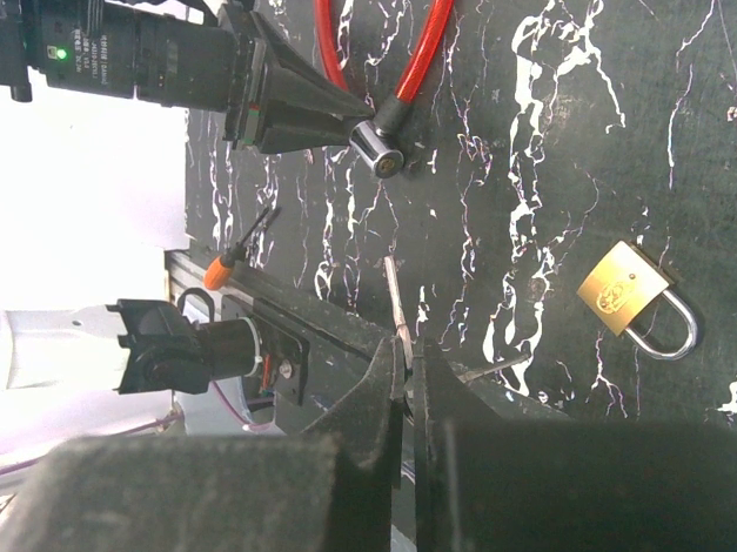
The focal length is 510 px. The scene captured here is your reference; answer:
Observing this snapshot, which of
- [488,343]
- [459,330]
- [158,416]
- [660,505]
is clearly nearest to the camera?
[660,505]

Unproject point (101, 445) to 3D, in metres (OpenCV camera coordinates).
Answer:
(-0.018, 0.011, 0.035)

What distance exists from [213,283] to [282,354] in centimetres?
16.6

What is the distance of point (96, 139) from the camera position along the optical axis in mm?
727

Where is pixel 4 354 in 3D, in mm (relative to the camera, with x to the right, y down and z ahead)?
(-273, 59, 410)

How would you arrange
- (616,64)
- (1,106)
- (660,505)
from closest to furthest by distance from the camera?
1. (660,505)
2. (616,64)
3. (1,106)

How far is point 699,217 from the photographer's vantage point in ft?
0.699

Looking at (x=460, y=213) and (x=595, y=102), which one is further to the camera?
(x=460, y=213)

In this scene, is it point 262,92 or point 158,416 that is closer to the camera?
point 262,92

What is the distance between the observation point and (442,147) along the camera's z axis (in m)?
0.339

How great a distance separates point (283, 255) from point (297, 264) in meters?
0.030

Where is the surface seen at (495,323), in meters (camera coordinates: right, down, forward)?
(0.079, 0.030, 0.311)

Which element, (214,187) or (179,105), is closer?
(179,105)

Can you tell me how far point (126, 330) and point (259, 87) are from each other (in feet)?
0.825

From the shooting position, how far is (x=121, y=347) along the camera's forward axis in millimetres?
459

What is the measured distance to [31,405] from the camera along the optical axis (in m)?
0.757

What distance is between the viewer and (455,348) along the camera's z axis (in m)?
0.342

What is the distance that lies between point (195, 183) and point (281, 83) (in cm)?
41.0

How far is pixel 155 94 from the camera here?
345mm

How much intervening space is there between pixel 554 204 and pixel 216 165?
48.5 cm

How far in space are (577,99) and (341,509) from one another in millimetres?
269

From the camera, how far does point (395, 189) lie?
381mm

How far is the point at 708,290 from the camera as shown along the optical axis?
212 millimetres
